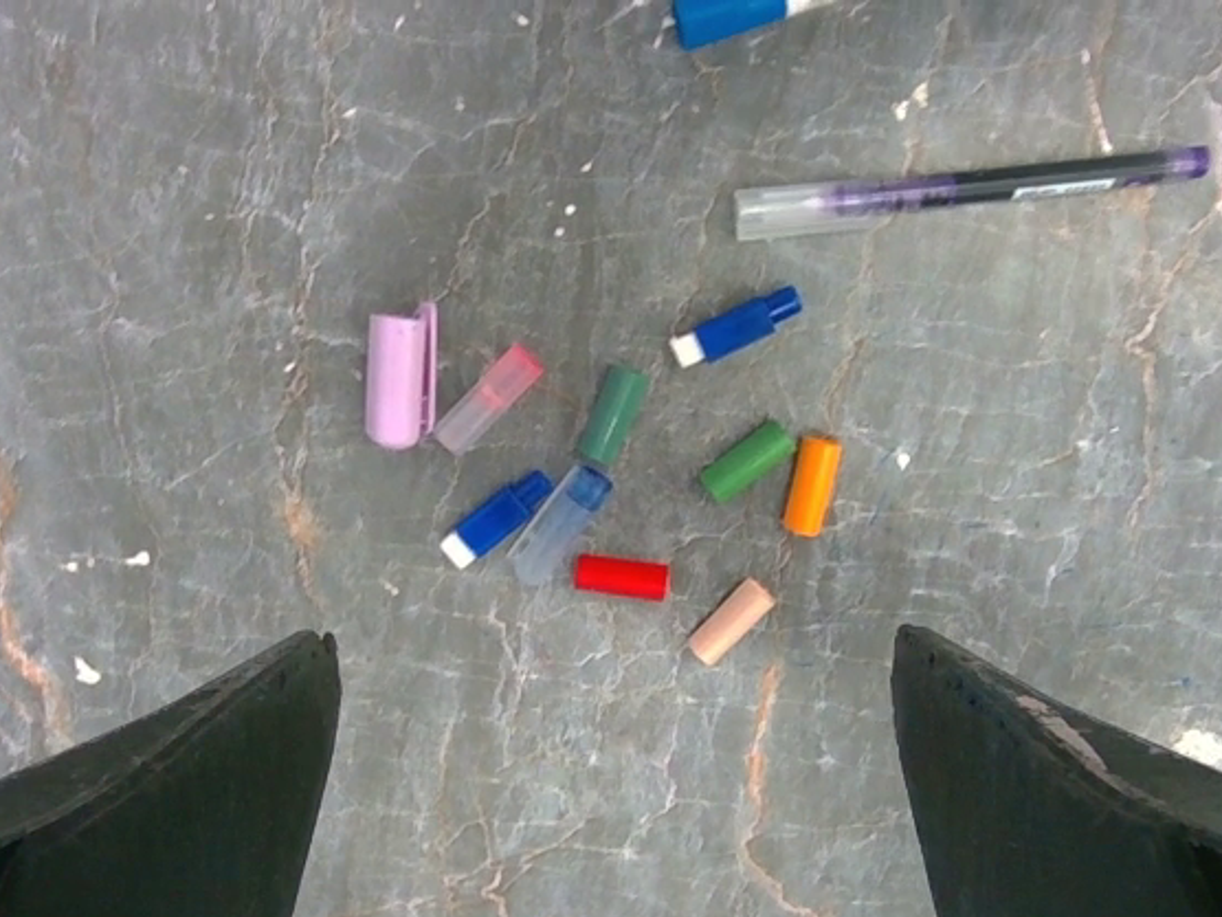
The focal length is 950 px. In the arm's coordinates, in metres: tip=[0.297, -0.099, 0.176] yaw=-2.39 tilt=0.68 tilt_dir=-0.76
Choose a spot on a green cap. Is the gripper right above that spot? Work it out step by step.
Green cap: at (761, 451)
Going straight down, the gripper lands at: (641, 482)
Offset right in the picture ≈ 0.038 m
Offset up in the picture ≈ 0.011 m
Picture right, in the arm's axes = (cos(yaw), sin(yaw)) = (cos(-2.39), sin(-2.39)) = (-0.731, -0.683)
Picture up, in the arm's axes = (-sin(yaw), cos(yaw)) = (0.683, -0.731)
Move = offset right × picture right + offset up × picture up = 0.038 × (-0.731, -0.683) + 0.011 × (0.683, -0.731) = (-0.020, -0.034) m
Goal = tip + move = (0.297, -0.099) + (-0.020, -0.034) = (0.277, -0.133) m
Distance to move = √((-0.020)² + (-0.034)²) = 0.039 m
Lined up (within 0.02 m)? 0.039 ≥ 0.02, so no
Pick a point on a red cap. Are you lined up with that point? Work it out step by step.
Red cap: at (618, 577)
Going straight down, the gripper lands at: (641, 482)
Offset right in the picture ≈ -0.007 m
Offset up in the picture ≈ -0.030 m
Picture right, in the arm's axes = (cos(yaw), sin(yaw)) = (cos(-2.39), sin(-2.39)) = (-0.731, -0.683)
Picture up, in the arm's axes = (-sin(yaw), cos(yaw)) = (0.683, -0.731)
Move = offset right × picture right + offset up × picture up = -0.007 × (-0.731, -0.683) + (-0.030) × (0.683, -0.731) = (-0.015, 0.027) m
Goal = tip + move = (0.297, -0.099) + (-0.015, 0.027) = (0.282, -0.072) m
Distance to move = √((-0.015)² + 0.027²) = 0.031 m
Lined up (within 0.02 m)? 0.031 ≥ 0.02, so no
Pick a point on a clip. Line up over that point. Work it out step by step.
Clip: at (405, 339)
Going straight down, the gripper lands at: (641, 482)
Offset right in the picture ≈ -0.068 m
Offset up in the picture ≈ 0.047 m
Picture right, in the arm's axes = (cos(yaw), sin(yaw)) = (cos(-2.39), sin(-2.39)) = (-0.731, -0.683)
Picture up, in the arm's axes = (-sin(yaw), cos(yaw)) = (0.683, -0.731)
Move = offset right × picture right + offset up × picture up = -0.068 × (-0.731, -0.683) + 0.047 × (0.683, -0.731) = (0.082, 0.012) m
Goal = tip + move = (0.297, -0.099) + (0.082, 0.012) = (0.379, -0.087) m
Distance to move = √(0.082² + 0.012²) = 0.083 m
Lined up before the move (within 0.02 m)? 0.083 ≥ 0.02, so no
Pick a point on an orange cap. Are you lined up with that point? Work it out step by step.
Orange cap: at (818, 451)
Going straight down, the gripper lands at: (641, 482)
Offset right in the picture ≈ 0.057 m
Offset up in the picture ≈ 0.011 m
Picture right, in the arm's axes = (cos(yaw), sin(yaw)) = (cos(-2.39), sin(-2.39)) = (-0.731, -0.683)
Picture up, in the arm's axes = (-sin(yaw), cos(yaw)) = (0.683, -0.731)
Move = offset right × picture right + offset up × picture up = 0.057 × (-0.731, -0.683) + 0.011 × (0.683, -0.731) = (-0.034, -0.047) m
Goal = tip + move = (0.297, -0.099) + (-0.034, -0.047) = (0.263, -0.146) m
Distance to move = √((-0.034)² + (-0.047)²) = 0.058 m
Lined up (within 0.02 m)? 0.058 ≥ 0.02, so no
